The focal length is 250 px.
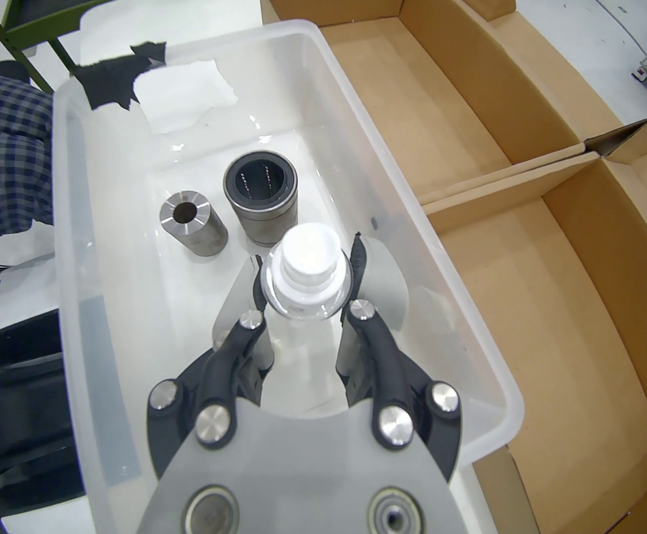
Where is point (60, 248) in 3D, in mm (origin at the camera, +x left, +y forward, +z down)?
(136, 114, -9)

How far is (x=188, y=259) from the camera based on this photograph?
218 mm

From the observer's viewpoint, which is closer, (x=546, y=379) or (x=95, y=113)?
(x=95, y=113)

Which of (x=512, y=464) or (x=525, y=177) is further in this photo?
(x=525, y=177)

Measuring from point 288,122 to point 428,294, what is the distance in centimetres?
22.4

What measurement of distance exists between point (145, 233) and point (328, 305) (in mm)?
211

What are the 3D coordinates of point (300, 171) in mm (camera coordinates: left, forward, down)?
(26, 249, -100)

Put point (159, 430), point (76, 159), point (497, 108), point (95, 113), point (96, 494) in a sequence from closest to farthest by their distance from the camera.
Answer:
point (159, 430) < point (96, 494) < point (76, 159) < point (95, 113) < point (497, 108)

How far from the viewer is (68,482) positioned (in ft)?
1.181

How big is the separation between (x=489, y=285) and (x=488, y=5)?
0.472m

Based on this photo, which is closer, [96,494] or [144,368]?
[96,494]

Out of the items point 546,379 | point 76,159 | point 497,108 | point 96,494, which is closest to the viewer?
point 96,494

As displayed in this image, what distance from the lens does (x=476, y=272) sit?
233mm

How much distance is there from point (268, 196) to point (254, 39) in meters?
0.118

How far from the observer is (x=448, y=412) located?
0.222 feet

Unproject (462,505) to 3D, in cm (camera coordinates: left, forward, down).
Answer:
(-11.1, 19.0, 19.2)

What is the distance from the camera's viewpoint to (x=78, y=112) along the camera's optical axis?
15.2cm

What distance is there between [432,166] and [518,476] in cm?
26.4

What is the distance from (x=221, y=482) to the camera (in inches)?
1.93

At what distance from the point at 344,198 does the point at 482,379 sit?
0.548 feet

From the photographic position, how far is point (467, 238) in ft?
0.793

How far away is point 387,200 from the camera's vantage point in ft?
0.510

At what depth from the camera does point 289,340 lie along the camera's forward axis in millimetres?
210
